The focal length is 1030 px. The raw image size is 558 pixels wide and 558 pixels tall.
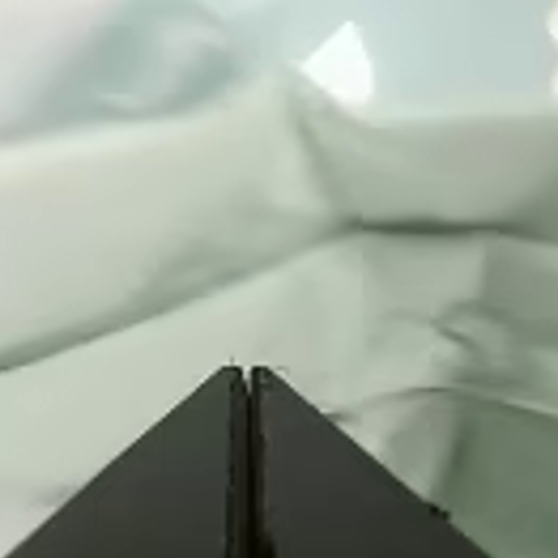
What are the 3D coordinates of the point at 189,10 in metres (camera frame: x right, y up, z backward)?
(-0.022, 0.066, -0.249)

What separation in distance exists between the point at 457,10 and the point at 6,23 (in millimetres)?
159

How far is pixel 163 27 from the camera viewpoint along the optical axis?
9.65 inches

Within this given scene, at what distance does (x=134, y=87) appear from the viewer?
9.61 inches

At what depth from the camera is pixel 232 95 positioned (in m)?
0.267

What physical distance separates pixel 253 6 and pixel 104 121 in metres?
0.052

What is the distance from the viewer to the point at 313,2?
27.7 cm

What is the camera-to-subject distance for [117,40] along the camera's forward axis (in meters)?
0.237

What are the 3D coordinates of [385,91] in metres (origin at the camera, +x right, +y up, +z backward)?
(0.032, 0.057, -0.308)

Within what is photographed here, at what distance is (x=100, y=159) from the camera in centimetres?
24.2

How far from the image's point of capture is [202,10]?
0.826 feet

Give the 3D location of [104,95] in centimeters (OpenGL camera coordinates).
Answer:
(-4.1, 4.3, -23.9)

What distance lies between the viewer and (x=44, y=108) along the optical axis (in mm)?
229

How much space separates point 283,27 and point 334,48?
2.2 cm

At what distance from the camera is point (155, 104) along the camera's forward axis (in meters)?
0.250

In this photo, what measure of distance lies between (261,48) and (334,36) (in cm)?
2.8

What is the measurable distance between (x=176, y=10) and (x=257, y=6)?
26mm
